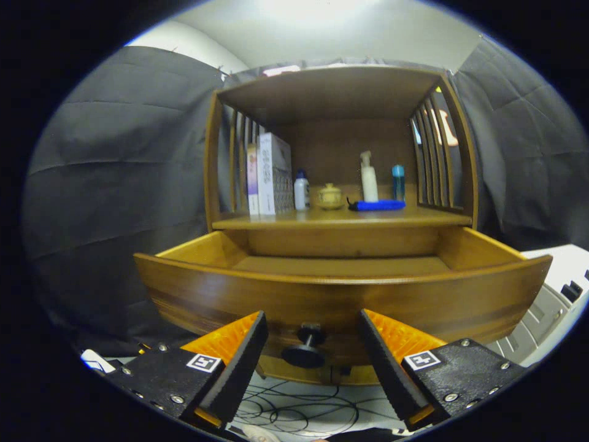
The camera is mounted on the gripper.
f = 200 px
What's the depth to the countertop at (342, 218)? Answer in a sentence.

I'd estimate 0.370 metres.

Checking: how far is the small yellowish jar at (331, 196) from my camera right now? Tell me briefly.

0.551 metres from the camera.

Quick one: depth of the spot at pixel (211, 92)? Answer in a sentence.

It's roughly 1.037 metres from the lens.

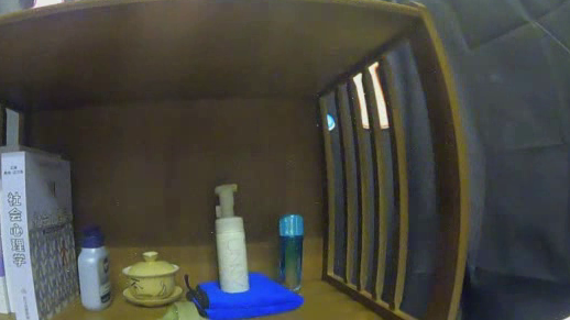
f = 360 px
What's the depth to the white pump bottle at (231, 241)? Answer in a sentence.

I'd estimate 0.503 metres.

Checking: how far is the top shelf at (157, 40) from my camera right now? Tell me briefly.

0.354 metres from the camera.

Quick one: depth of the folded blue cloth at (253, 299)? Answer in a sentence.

It's roughly 0.433 metres from the lens.

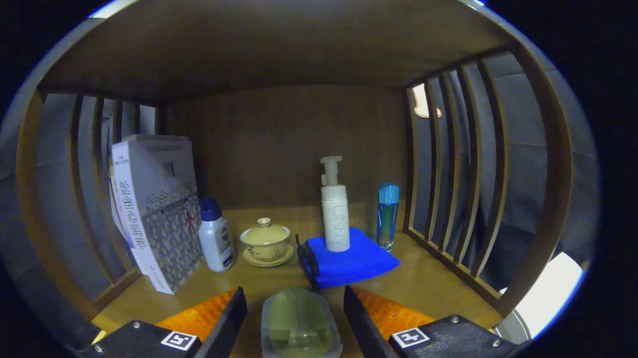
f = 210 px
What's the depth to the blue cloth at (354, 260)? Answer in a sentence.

I'd estimate 0.292 metres.

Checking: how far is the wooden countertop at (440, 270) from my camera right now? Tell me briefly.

0.265 metres from the camera.

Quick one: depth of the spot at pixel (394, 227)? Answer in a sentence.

It's roughly 0.340 metres from the lens.

